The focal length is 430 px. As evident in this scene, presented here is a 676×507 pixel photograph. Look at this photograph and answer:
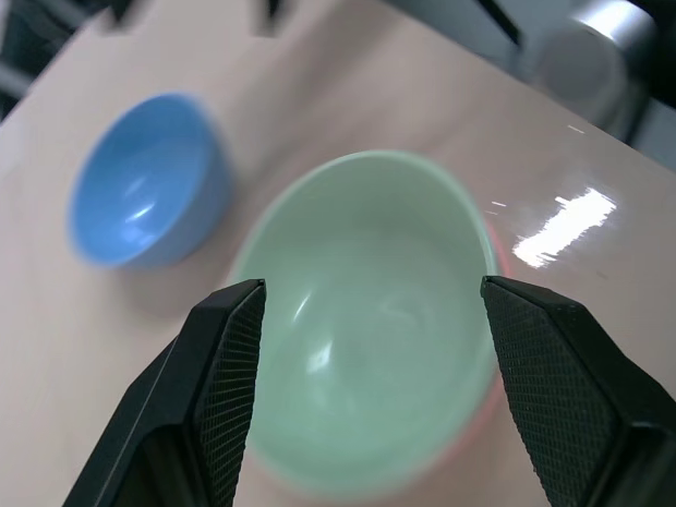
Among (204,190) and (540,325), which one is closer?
(540,325)

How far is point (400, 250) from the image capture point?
0.754ft

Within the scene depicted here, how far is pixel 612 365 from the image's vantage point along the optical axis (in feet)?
0.207

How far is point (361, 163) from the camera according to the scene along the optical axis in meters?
0.223

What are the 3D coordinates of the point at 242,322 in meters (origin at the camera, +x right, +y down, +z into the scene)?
(-0.018, 0.013, 0.082)

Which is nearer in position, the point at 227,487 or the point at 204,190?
the point at 227,487

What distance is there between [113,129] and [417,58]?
24.8 cm

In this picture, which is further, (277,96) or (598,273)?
(277,96)

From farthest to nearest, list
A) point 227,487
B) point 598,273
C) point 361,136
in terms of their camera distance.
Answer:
point 361,136 → point 598,273 → point 227,487

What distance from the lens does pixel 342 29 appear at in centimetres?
32.9

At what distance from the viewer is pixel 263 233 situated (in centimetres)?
24.8

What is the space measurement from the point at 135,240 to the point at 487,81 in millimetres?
280

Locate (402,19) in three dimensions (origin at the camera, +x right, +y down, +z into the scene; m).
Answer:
(0.046, -0.168, 0.306)

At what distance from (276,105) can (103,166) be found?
155 millimetres

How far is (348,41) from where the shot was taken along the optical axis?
0.322 meters

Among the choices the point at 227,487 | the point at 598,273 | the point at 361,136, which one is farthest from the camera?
the point at 361,136

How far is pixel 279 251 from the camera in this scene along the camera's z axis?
252 millimetres

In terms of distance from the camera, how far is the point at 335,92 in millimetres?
310

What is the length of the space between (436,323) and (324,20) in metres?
0.265

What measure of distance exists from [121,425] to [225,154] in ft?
0.935

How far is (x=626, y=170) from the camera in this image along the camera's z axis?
0.205 metres

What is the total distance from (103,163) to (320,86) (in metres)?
0.191

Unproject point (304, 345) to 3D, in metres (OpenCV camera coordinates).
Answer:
(-0.018, 0.051, 0.238)
